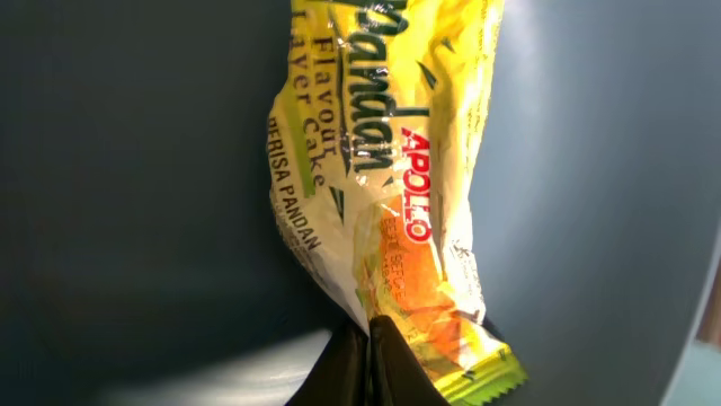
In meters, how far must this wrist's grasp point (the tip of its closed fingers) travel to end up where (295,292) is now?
0.02

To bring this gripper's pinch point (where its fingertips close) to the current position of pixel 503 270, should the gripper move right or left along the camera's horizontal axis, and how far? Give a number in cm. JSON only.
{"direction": "right", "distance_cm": 4.7}

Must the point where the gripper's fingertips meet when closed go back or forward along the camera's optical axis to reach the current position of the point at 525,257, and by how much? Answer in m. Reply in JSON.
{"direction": "forward", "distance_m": 0.024}

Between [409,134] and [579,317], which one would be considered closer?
[409,134]

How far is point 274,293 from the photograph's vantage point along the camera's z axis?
100 millimetres

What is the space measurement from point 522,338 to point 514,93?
77 mm

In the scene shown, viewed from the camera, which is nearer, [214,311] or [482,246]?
[214,311]

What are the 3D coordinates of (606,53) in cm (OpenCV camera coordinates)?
(6.8, -4.2, 10.1)

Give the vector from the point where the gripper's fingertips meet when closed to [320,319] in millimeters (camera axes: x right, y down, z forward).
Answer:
(-11, 0, 10)

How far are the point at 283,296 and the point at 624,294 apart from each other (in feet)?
0.32

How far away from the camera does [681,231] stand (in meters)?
0.10

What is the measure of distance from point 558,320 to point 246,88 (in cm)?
11.1

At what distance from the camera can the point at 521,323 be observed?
11.5cm

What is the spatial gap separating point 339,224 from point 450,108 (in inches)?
1.41

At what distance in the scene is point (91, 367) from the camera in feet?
0.28

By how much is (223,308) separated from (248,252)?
16 mm

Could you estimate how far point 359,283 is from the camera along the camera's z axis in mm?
82

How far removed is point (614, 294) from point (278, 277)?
0.10 meters

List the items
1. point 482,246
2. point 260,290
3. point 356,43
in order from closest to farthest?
1. point 356,43
2. point 260,290
3. point 482,246

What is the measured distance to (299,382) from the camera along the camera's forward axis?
0.10 m

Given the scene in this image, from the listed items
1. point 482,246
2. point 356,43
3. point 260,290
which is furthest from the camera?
point 482,246

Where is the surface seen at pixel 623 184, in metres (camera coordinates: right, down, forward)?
(0.076, -0.006, 0.106)

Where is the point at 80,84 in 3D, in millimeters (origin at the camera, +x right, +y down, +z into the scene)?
(-61, -26, 78)

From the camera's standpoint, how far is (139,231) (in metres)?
0.09

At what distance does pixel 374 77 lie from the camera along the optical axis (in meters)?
0.08

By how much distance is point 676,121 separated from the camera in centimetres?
9.7
